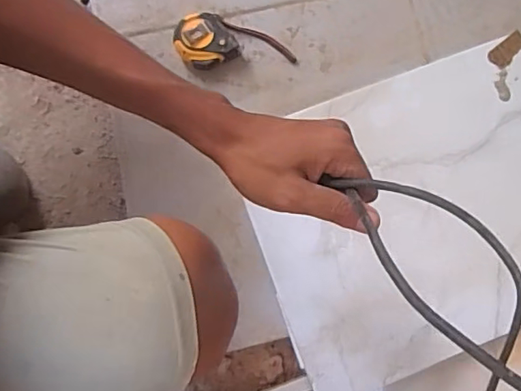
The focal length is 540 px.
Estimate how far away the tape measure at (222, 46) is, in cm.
65.8
